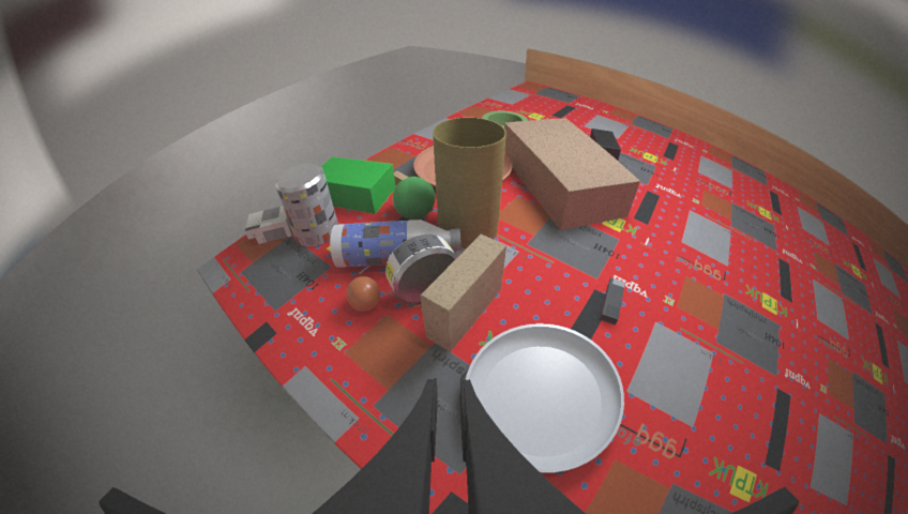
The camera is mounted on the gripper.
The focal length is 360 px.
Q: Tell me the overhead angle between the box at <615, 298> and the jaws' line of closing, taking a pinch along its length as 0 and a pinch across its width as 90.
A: 63 deg
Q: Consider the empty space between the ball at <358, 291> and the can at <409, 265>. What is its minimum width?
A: 14mm
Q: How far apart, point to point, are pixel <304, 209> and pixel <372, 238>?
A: 113mm
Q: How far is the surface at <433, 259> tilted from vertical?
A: 1 deg
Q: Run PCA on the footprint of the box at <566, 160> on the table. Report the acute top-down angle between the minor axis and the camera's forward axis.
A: 74 deg
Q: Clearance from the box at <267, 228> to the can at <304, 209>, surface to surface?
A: 7mm
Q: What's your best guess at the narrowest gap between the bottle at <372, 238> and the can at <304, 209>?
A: 29mm
